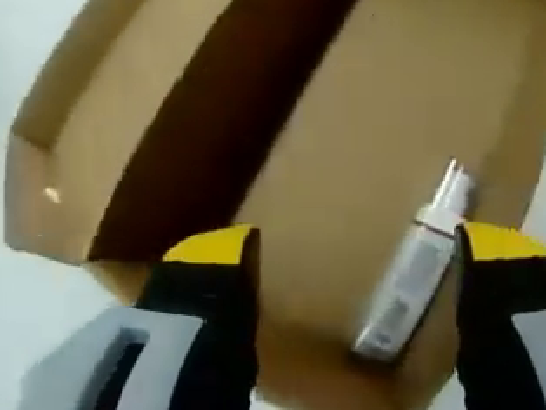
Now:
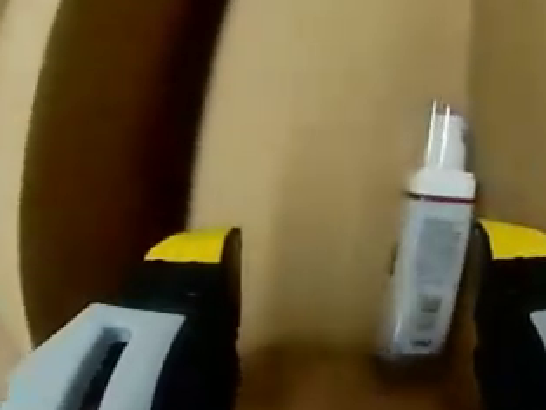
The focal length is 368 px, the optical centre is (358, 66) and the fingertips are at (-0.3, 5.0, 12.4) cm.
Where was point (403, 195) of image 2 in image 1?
[411, 220]
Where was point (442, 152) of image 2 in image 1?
[448, 198]
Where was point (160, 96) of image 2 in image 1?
[254, 108]
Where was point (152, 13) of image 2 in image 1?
[267, 46]
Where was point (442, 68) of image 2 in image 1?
[471, 139]
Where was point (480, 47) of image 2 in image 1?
[504, 129]
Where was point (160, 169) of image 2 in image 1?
[235, 161]
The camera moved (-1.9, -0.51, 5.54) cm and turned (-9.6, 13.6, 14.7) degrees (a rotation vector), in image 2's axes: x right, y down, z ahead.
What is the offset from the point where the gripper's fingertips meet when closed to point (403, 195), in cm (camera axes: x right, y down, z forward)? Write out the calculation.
In image 1: (411, 220)
Lens distortion: too large to triangulate
Depth by eye ≈ 16.0 cm
Right of the camera ≈ 2.1 cm
Down from the camera ≈ 5.9 cm
Offset = (right, down, depth) - fingertips = (2.1, 5.9, 16.0) - (-0.3, 5.0, 12.4) = (2.4, 0.9, 3.6) cm
Between the fingers? no
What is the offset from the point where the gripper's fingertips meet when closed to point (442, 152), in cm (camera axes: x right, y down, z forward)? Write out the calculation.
In image 1: (448, 198)
Lens distortion: too large to triangulate
Depth by eye ≈ 14.4 cm
Right of the camera ≈ 3.4 cm
Down from the camera ≈ 3.5 cm
Offset = (right, down, depth) - fingertips = (3.4, 3.5, 14.4) - (-0.3, 5.0, 12.4) = (3.7, -1.5, 2.0) cm
Between the fingers? no
